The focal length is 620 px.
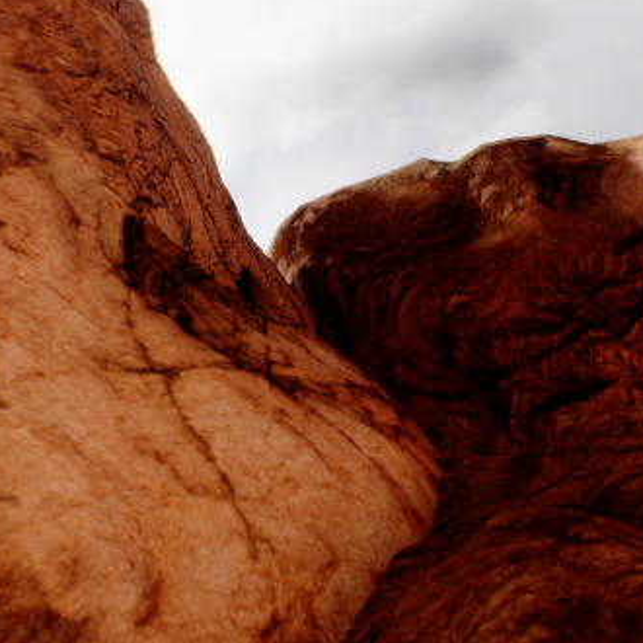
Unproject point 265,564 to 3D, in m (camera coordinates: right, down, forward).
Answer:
(-0.50, 2.04, 5.46)

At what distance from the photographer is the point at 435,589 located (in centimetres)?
473

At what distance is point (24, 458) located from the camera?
15.3 ft

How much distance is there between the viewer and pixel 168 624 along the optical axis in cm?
460

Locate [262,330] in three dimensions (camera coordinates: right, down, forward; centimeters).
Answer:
(-90, 10, 913)

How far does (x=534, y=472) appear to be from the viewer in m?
6.85

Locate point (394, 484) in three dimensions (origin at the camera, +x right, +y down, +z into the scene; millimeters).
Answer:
(768, 1767, 7185)

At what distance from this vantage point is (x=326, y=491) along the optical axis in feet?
21.0

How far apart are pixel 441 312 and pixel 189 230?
32.3 ft

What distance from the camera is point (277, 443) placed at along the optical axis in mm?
6592

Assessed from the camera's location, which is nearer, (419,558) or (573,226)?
(419,558)

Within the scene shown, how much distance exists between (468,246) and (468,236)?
41 cm

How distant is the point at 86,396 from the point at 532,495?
4028 millimetres

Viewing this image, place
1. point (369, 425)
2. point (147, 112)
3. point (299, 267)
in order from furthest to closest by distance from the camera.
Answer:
point (299, 267), point (147, 112), point (369, 425)

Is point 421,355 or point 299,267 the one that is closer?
point 421,355

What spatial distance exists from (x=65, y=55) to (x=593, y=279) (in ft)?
45.8

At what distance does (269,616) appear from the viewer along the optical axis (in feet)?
17.0

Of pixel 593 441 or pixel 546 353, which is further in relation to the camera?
pixel 546 353

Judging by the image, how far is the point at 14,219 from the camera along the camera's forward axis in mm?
6419

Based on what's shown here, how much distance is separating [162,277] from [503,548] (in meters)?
5.75

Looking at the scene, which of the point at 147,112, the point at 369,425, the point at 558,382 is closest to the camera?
the point at 369,425

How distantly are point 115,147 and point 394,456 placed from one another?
585cm

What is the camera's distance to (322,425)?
23.8 ft
